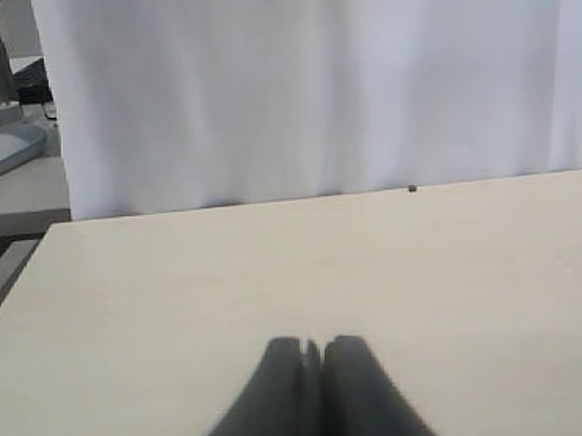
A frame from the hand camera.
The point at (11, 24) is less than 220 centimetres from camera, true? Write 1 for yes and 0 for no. 1
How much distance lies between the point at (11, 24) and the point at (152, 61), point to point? 653 millimetres
